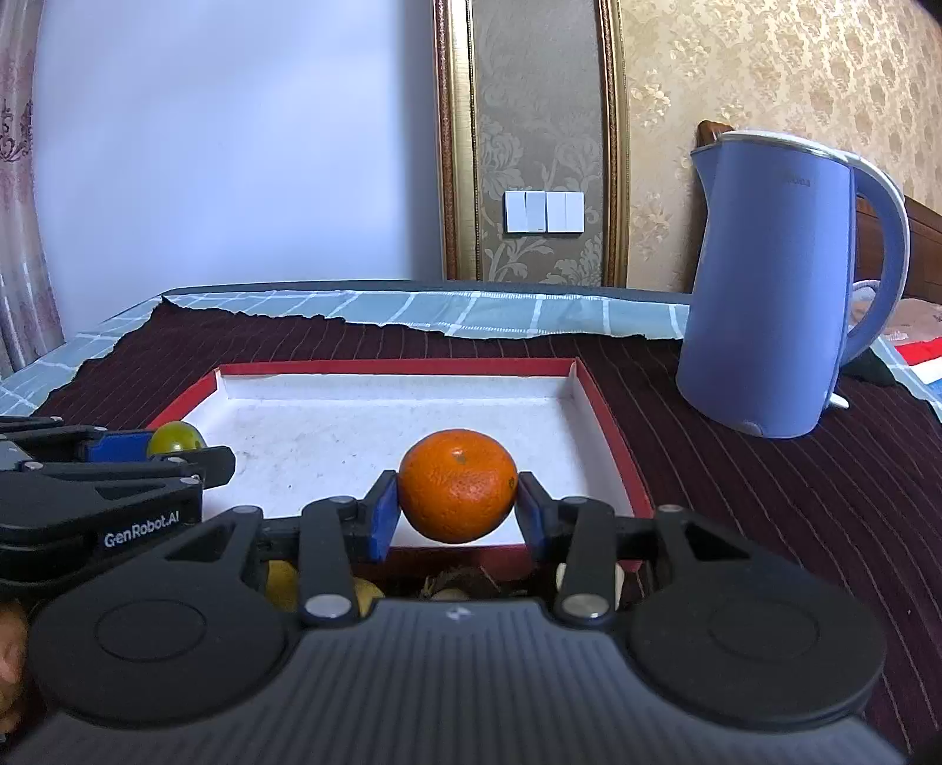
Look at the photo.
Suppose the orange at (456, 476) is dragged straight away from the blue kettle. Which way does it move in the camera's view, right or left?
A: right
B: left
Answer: B
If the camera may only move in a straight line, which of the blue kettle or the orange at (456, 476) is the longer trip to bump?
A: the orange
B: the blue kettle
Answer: B
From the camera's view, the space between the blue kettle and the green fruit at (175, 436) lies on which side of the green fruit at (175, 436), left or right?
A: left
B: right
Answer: B
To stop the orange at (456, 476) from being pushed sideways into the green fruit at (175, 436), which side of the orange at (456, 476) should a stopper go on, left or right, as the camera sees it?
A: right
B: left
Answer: B
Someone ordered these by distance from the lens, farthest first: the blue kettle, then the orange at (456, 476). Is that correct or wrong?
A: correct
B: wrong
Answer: A
